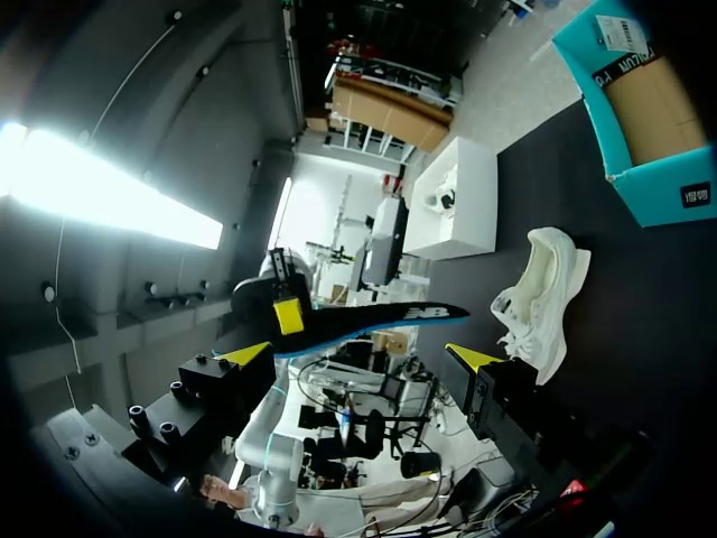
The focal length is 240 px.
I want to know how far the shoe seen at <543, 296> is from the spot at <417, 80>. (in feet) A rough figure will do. 12 feet.
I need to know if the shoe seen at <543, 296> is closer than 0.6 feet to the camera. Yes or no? No.
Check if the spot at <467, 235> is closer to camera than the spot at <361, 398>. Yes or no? Yes.
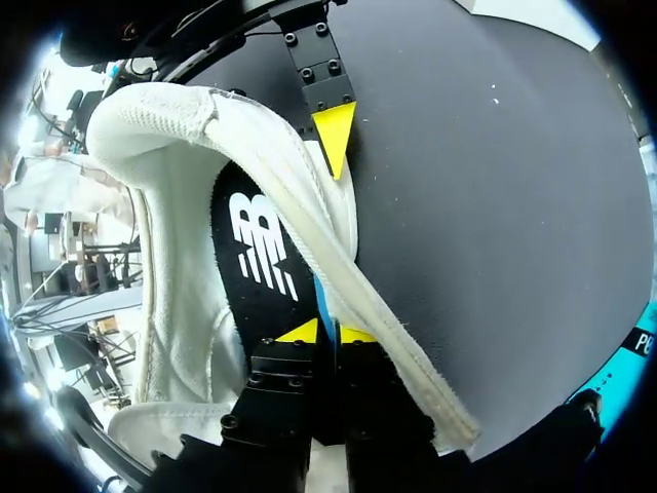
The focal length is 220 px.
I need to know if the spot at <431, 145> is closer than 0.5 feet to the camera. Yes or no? Yes.
